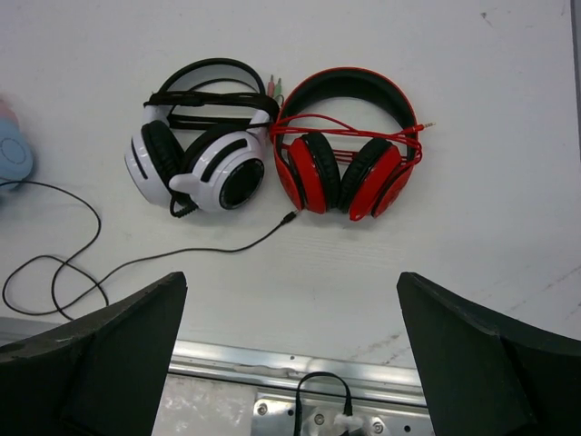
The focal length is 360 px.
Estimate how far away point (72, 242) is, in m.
0.45
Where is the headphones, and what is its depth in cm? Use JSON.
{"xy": [214, 176], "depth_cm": 35.2}
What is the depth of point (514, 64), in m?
0.44
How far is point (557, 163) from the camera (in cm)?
40.7
